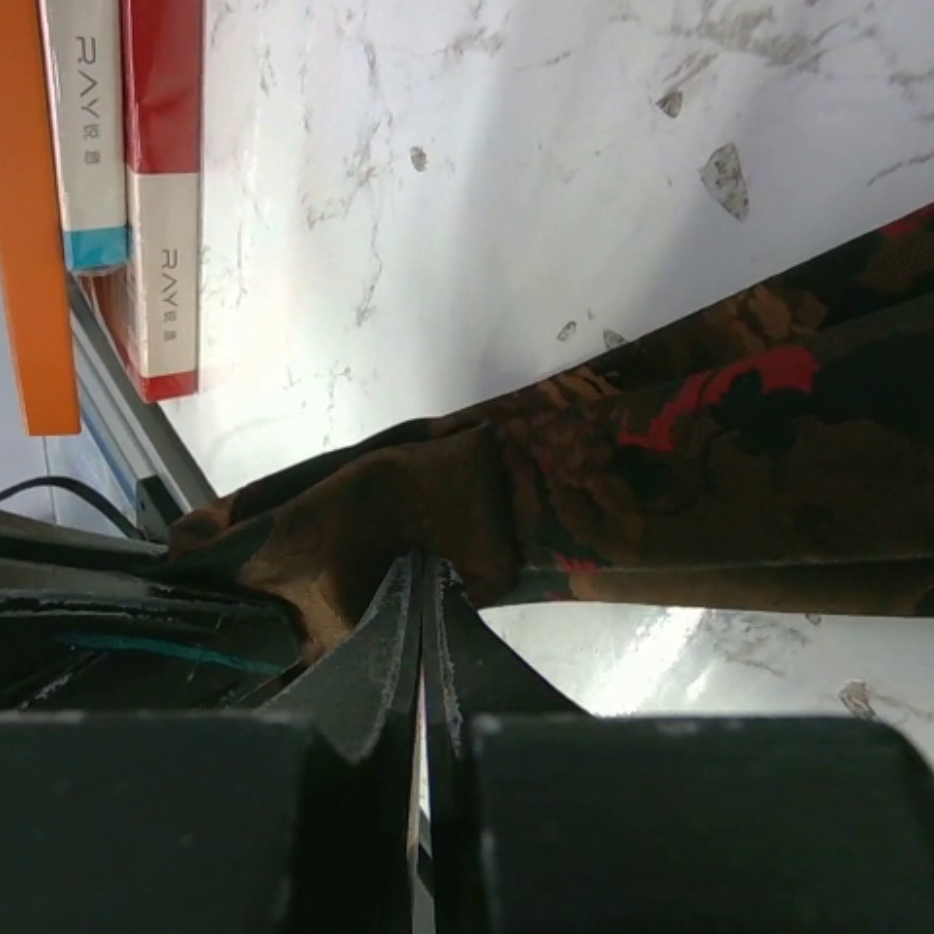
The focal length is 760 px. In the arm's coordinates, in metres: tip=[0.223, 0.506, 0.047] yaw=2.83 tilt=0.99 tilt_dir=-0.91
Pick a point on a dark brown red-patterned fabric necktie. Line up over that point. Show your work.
Dark brown red-patterned fabric necktie: at (833, 442)
Going straight down, the gripper lands at: (424, 575)
Error right in the image ≈ 0.066 m
Error up in the image ≈ 0.041 m
Image right, in the arm's axes = (cos(yaw), sin(yaw)) = (cos(2.83), sin(2.83)) = (-0.952, 0.307)
Image up, in the arm's axes = (-sin(yaw), cos(yaw)) = (-0.307, -0.952)
Move = error right × image right + error up × image up = 0.066 × (-0.952, 0.307) + 0.041 × (-0.307, -0.952) = (-0.075, -0.019) m
Target = tip + move = (0.223, 0.506) + (-0.075, -0.019) = (0.148, 0.487) m
Distance to move = √((-0.075)² + (-0.019)²) = 0.077 m
Lined up before moving (within 0.02 m)? 0.077 ≥ 0.02, so no
